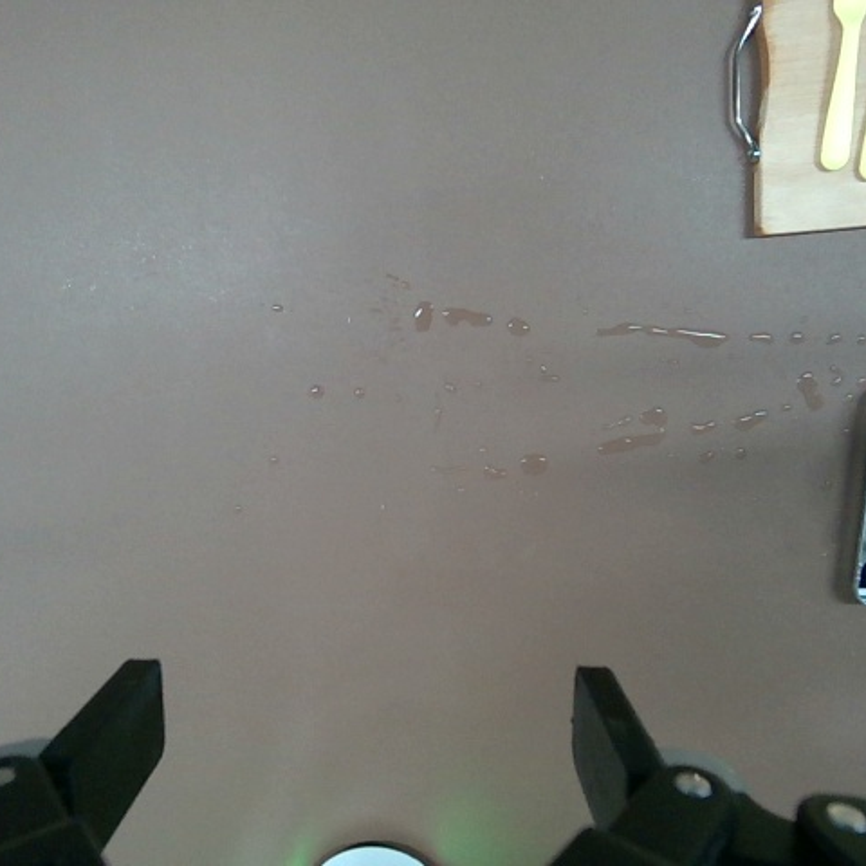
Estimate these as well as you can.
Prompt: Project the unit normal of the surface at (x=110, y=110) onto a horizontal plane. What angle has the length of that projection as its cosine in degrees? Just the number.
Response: 90

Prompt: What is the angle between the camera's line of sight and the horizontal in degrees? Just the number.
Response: 79

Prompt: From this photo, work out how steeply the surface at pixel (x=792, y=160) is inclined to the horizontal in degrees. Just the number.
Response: 3

